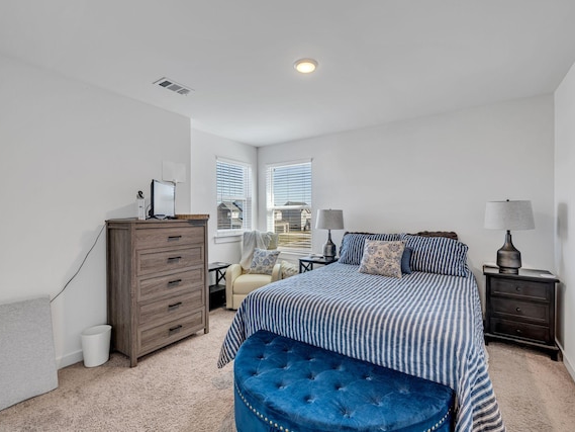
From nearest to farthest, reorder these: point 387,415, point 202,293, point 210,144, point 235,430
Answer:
point 387,415
point 235,430
point 202,293
point 210,144

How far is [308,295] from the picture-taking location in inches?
83.6

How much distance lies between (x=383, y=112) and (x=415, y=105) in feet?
1.21

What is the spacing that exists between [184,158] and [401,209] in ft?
9.26

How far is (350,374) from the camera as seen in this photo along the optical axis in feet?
5.04

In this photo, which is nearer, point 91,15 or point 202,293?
point 91,15

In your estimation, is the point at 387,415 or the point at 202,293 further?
the point at 202,293

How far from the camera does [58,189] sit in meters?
2.53

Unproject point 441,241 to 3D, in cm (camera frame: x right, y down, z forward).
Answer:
(168, 28, 313)

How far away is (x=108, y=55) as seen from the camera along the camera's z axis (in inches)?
87.4

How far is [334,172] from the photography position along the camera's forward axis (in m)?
4.32

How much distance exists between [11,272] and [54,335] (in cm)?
62

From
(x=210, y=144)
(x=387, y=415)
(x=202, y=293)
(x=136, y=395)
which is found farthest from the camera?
(x=210, y=144)

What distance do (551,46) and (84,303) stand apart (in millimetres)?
4327

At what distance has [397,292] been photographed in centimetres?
223

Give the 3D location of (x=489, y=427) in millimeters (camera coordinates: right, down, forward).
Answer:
(962, 1005, 1363)

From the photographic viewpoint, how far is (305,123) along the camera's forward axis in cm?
386

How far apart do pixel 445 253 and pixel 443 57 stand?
1.86m

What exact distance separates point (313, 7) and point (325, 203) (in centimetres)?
295

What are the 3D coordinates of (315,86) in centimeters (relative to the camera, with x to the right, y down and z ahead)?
(27, -122, 274)

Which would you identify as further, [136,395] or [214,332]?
[214,332]

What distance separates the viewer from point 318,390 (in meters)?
1.41

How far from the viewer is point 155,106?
3235 mm
